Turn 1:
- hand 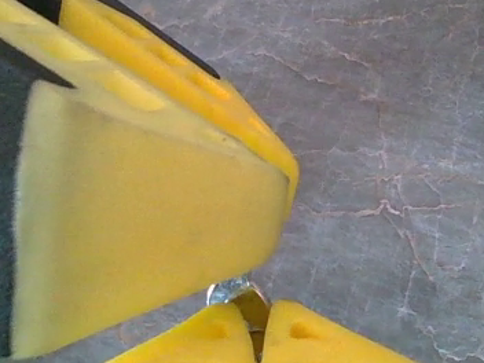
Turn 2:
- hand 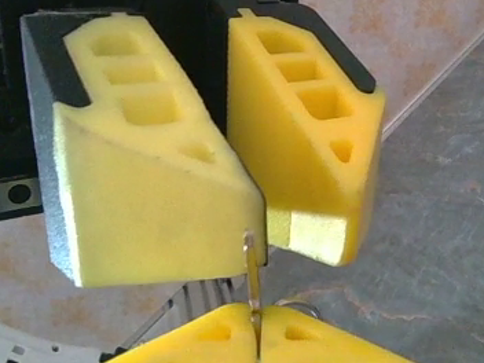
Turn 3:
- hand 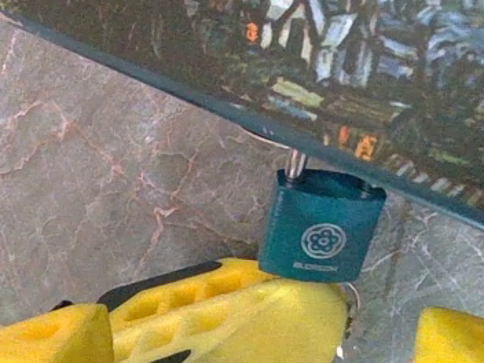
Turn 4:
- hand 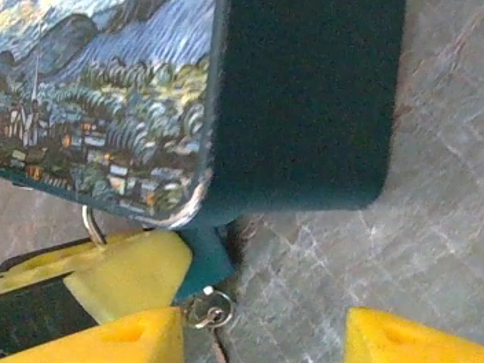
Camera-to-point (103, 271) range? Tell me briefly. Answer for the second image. Somewhere near 3.8 in.
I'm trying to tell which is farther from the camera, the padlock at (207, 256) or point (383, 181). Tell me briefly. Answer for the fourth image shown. The padlock at (207, 256) is more distant.
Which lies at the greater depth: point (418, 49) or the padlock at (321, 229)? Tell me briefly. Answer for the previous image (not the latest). The padlock at (321, 229) is further away.
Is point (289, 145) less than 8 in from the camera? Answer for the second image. Yes.
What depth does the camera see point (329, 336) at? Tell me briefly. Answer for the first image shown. Estimated at 3.2 in.
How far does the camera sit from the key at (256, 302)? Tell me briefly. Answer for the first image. That's 3.6 in.
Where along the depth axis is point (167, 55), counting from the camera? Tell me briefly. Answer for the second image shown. Its depth is about 4.3 in.
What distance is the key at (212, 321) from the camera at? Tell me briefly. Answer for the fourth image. That's 8.1 in.
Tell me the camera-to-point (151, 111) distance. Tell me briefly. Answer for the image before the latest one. The depth is 8.0 in.
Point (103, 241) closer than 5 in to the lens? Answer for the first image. Yes.
